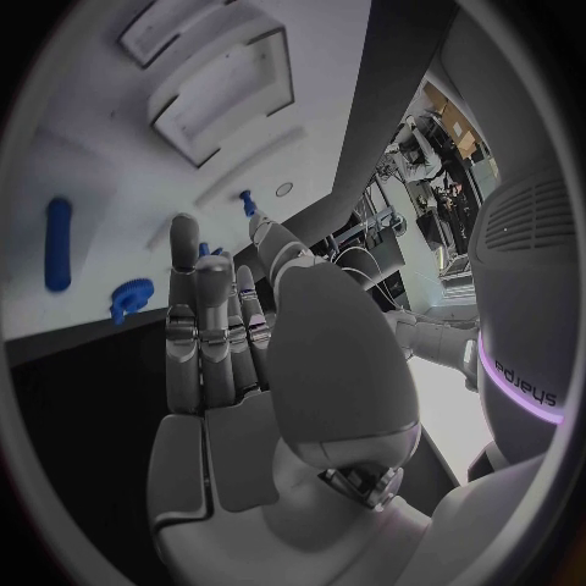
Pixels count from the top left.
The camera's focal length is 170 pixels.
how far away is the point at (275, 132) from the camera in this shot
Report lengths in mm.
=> 104
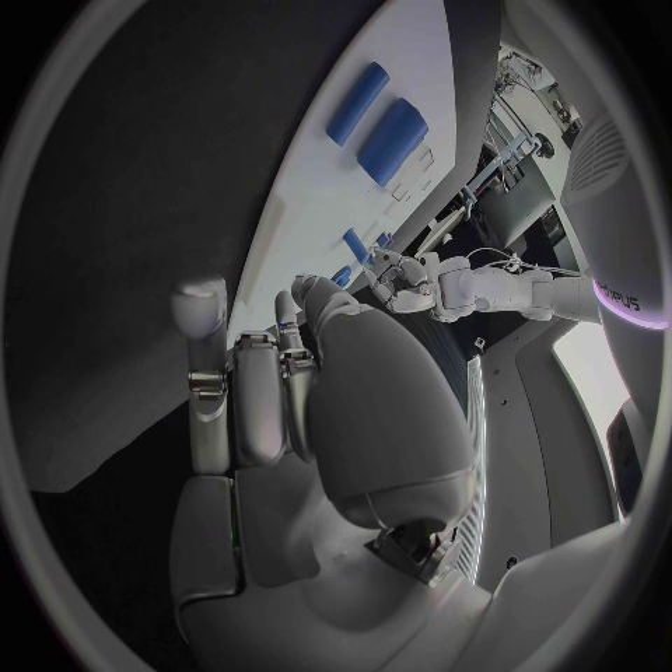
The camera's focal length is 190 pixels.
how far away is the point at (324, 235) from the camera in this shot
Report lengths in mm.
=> 206
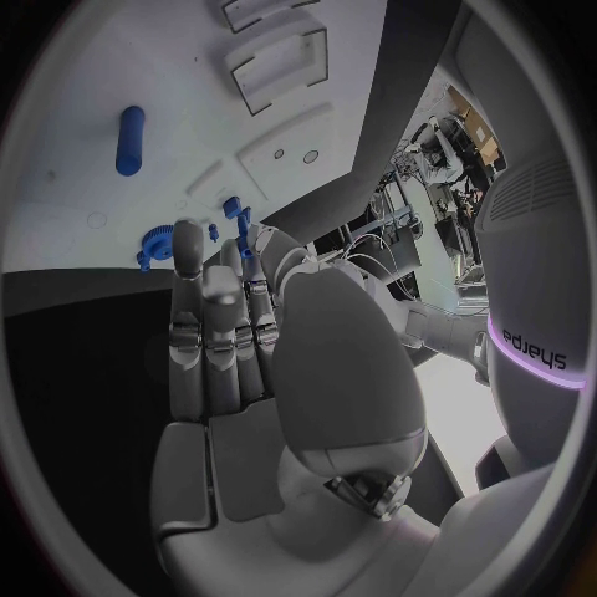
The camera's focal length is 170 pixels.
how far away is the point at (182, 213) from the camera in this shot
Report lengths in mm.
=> 177
